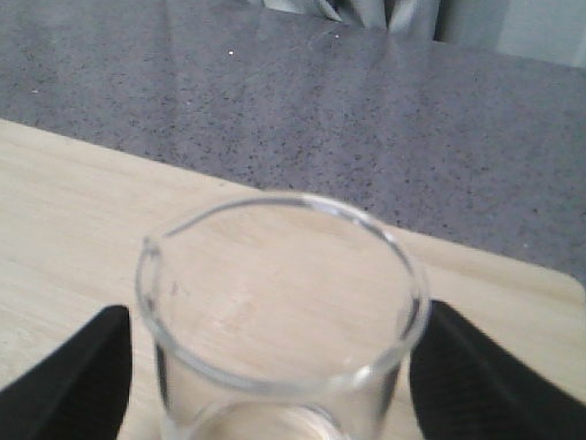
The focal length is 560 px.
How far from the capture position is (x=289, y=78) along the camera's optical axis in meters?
0.383

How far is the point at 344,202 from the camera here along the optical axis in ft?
0.850

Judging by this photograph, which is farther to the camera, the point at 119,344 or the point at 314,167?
the point at 314,167

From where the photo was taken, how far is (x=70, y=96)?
0.336m

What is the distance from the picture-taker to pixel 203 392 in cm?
14.0

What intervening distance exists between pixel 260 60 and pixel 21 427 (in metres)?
0.367

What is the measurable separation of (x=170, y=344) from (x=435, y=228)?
0.169 m

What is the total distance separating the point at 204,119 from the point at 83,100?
2.95 inches

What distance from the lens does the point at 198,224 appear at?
0.199m

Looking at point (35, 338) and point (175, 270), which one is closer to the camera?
point (35, 338)

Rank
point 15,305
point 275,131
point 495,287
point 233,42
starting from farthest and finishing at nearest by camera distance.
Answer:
point 233,42 → point 275,131 → point 495,287 → point 15,305

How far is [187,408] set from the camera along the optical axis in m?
0.140

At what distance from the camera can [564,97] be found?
1.271ft

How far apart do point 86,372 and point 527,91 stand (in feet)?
1.234

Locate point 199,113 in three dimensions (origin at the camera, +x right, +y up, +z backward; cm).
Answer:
(-5.5, 6.3, -32.7)

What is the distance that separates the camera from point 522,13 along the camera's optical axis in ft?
1.526

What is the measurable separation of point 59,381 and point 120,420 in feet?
0.091

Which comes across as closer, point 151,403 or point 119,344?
point 119,344

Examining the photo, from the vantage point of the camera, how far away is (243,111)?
335mm

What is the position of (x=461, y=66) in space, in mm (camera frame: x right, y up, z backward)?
(128, 117, -429)

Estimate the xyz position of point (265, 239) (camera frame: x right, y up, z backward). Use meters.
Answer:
(-0.010, -0.007, -0.199)

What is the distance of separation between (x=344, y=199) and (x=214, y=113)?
111 millimetres

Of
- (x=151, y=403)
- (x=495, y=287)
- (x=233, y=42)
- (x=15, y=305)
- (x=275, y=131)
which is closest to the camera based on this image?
(x=151, y=403)
